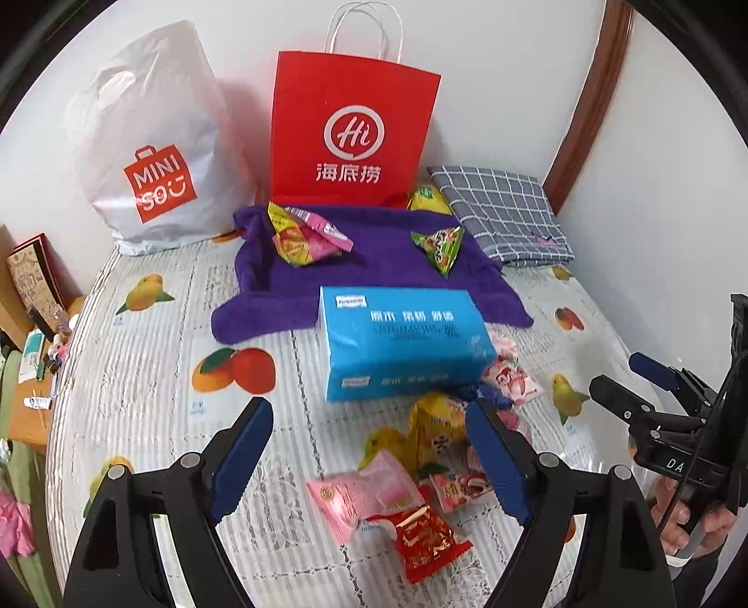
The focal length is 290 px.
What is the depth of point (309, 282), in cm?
33.5
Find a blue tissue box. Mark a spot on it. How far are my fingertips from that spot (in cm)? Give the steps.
Where the fingertips would meet: at (367, 400), depth ~ 13.1 cm
Blue tissue box: at (385, 340), depth ~ 22.7 cm
Ahead = object depth - fingertip depth = 22.7 - 13.1 = 9.6 cm
Right of the fingertips ~ 1.4 cm
Down from the fingertips ~ -2.2 cm
Total distance = sqrt(ahead**2 + right**2 + down**2) = sqrt(9.6**2 + 1.4**2 + (-2.2)**2) = 9.9 cm
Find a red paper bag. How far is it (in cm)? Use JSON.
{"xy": [351, 121], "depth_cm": 31.6}
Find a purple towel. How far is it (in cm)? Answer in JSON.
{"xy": [279, 296], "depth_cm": 26.9}
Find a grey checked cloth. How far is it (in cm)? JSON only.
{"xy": [505, 210], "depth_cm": 51.3}
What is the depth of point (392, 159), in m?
0.377
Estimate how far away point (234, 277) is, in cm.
32.2
